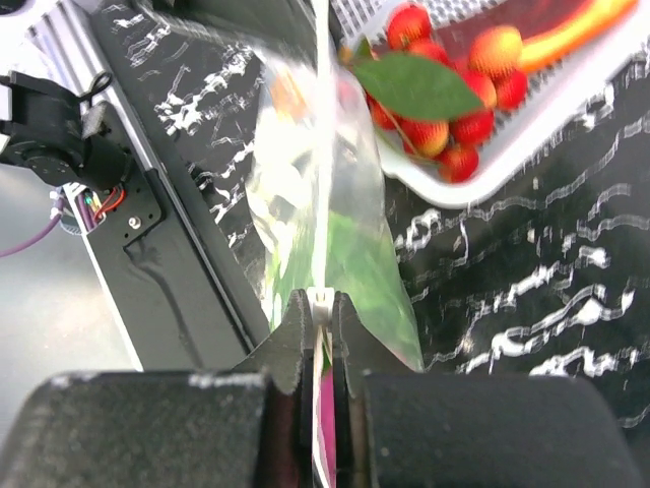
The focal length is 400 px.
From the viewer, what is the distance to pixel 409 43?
319mm

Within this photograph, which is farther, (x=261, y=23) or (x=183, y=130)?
(x=183, y=130)

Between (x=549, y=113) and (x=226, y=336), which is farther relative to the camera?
(x=226, y=336)

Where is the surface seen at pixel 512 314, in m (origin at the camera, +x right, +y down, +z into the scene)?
(0.163, 0.059, 0.353)

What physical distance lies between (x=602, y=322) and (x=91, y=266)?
55.2 cm

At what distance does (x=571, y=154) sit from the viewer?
14.16 inches

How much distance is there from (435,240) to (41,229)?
51.2 cm

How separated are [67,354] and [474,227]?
0.492 meters

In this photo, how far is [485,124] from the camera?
324mm

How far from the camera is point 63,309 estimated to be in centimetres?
49.4

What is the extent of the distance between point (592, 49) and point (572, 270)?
19.6cm

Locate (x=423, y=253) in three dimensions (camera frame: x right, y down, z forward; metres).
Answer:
(0.090, 0.005, 0.383)

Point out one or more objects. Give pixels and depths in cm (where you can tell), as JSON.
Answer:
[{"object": "bag", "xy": [305, 184]}, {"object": "zipper", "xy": [321, 297], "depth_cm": 13.2}, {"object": "red berries", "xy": [471, 128], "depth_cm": 32.4}]

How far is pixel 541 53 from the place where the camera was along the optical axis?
1.139ft

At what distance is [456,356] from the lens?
361mm

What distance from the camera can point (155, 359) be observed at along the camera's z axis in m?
0.444

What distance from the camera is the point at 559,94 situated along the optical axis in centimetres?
31.1
